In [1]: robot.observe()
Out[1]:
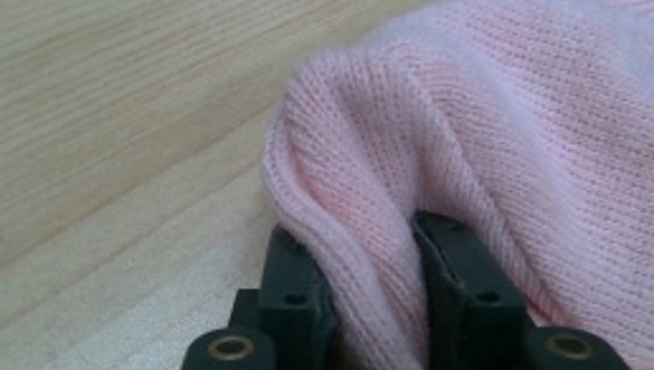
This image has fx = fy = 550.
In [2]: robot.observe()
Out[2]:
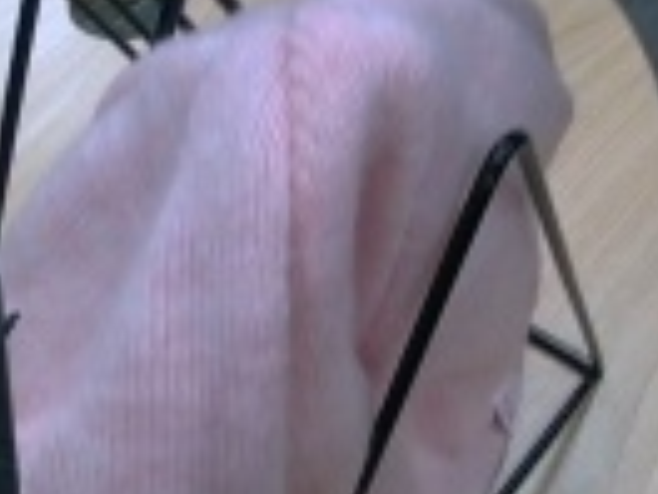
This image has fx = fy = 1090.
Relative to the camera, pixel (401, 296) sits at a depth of 16.0 centimeters.
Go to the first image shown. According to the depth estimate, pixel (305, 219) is 9.0 centimeters from the camera.
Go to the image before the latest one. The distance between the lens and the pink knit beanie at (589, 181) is 10.2 centimeters.
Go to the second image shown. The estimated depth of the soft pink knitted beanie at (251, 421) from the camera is 13.7 centimeters.
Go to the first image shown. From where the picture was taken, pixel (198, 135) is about 13.2 centimeters away.
